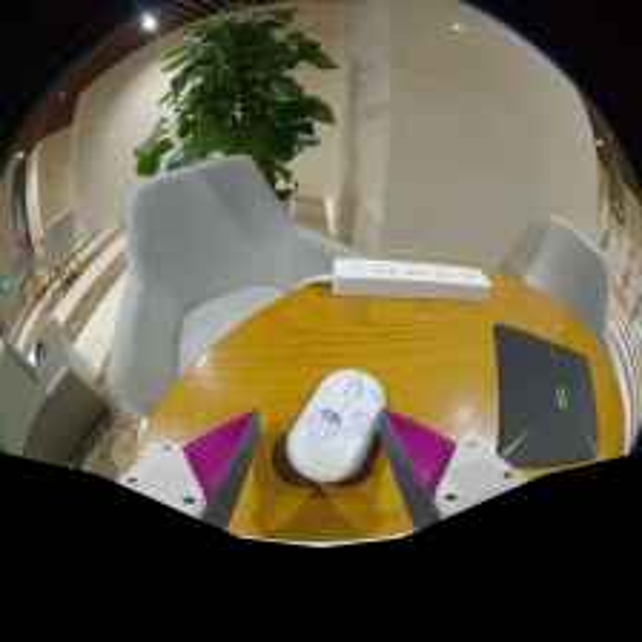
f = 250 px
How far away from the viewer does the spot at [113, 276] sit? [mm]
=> 1739
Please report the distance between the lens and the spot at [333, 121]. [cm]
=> 77.8
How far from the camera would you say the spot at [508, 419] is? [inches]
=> 7.3
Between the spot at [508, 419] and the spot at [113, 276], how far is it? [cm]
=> 273.5
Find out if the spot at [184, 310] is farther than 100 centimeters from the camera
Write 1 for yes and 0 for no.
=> 0
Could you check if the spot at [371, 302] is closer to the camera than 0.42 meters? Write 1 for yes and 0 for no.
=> 1
